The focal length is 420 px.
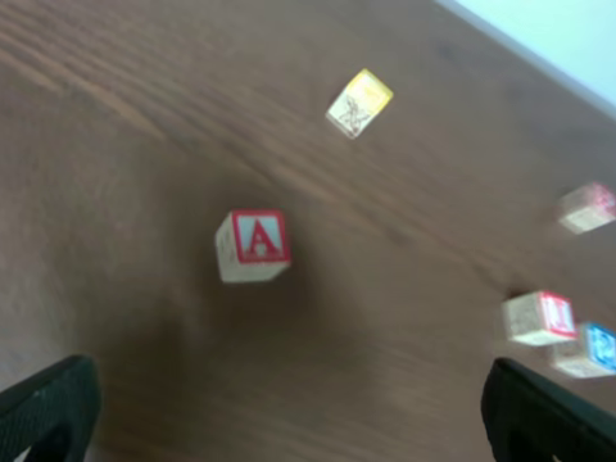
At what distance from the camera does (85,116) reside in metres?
0.228

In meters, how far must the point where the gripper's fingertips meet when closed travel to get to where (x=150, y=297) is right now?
0.135

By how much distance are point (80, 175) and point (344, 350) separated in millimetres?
177

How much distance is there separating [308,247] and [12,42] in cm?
20.7

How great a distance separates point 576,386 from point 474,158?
0.202 metres

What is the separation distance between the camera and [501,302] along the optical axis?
32.5 centimetres

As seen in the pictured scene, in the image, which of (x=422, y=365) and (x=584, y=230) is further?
(x=584, y=230)

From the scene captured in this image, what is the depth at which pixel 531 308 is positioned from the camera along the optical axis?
0.302 meters

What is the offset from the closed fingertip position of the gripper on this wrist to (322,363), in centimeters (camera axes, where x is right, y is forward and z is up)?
(1.4, 14.2, -4.2)

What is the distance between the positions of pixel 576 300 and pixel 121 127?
387 mm

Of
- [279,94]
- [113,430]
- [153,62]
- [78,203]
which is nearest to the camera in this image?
[113,430]

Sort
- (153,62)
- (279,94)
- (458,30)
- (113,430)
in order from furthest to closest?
1. (458,30)
2. (279,94)
3. (153,62)
4. (113,430)

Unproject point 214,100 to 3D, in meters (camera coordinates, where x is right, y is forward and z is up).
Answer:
(-0.062, 0.274, 0.087)

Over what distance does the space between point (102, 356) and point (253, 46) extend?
0.238 metres

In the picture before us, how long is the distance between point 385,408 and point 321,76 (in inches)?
9.67

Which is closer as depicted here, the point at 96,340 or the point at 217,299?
the point at 96,340

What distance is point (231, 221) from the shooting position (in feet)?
0.694

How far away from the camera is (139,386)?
189 millimetres

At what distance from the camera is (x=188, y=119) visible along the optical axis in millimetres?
258

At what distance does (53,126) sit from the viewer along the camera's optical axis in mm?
217

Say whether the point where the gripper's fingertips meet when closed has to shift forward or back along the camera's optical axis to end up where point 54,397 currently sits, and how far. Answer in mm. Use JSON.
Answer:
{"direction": "back", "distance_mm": 19}

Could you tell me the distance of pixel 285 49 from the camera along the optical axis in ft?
1.070

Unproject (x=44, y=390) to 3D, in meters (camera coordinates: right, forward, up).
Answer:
(-0.048, 0.073, -0.029)

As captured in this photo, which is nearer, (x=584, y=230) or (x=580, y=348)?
(x=580, y=348)

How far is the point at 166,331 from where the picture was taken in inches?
8.04

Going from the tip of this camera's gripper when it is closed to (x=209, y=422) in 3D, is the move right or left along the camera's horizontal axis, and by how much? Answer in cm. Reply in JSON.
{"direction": "left", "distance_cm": 4.2}

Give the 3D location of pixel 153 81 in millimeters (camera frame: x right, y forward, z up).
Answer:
(-98, 258, 94)
